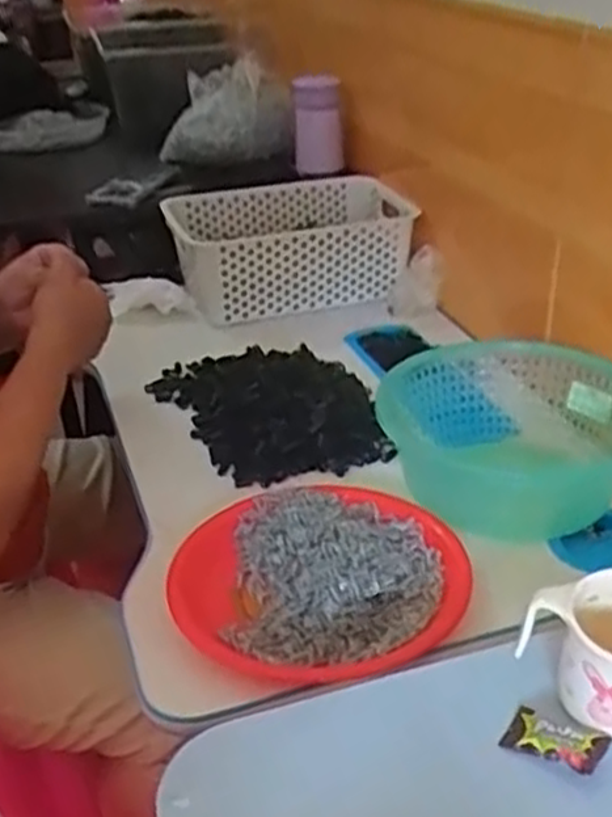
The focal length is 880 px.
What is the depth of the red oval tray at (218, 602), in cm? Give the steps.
Edge pixels: (168, 610), (470, 558)
Physical span ≈ 24.1 cm
Span in pixels = √((470 - 168)² + (610 - 558)²) = 306 px
Distance from the camera = focal length × physical span / span in pixels = 880 × 24.1 / 306 = 69.3 cm
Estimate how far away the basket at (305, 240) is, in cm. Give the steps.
Edge pixels: (175, 248), (420, 216)
Physical span ≈ 32.5 cm
Span in pixels = √((420 - 175)² + (248 - 216)²) = 247 px
Distance from the camera = focal length × physical span / span in pixels = 880 × 32.5 / 247 = 115.8 cm
